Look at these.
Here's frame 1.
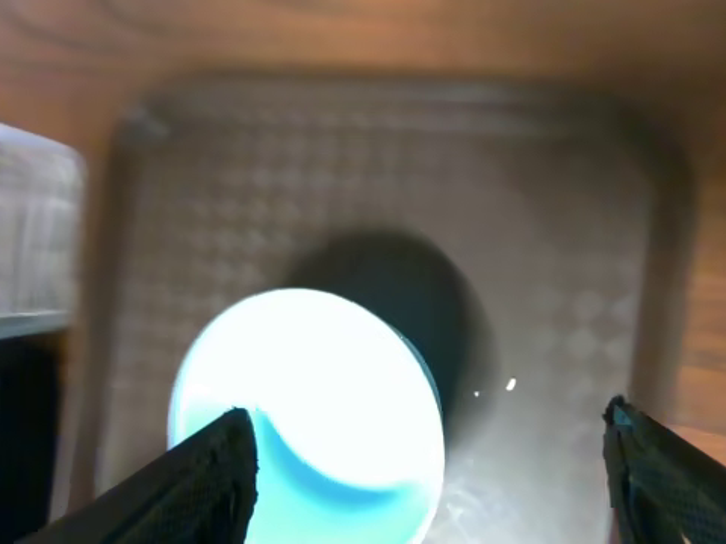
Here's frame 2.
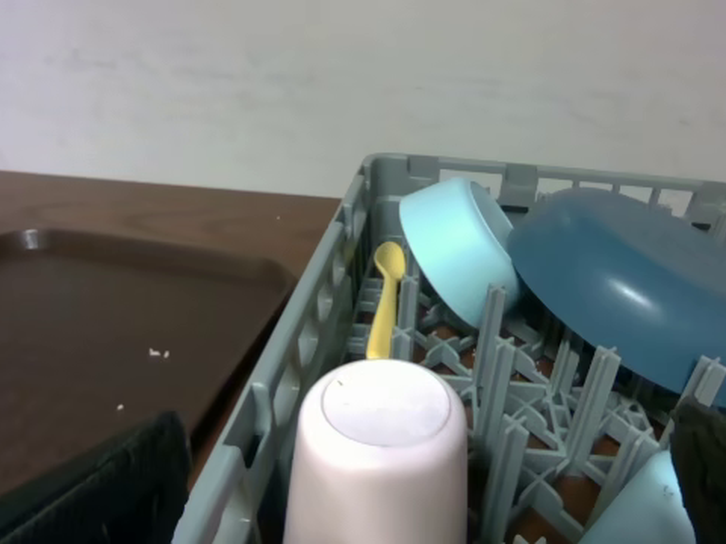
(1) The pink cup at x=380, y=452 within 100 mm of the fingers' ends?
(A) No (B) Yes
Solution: B
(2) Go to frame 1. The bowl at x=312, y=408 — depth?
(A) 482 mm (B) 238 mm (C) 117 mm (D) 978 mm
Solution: B
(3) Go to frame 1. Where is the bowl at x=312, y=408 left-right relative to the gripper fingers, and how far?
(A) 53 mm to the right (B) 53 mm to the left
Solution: B
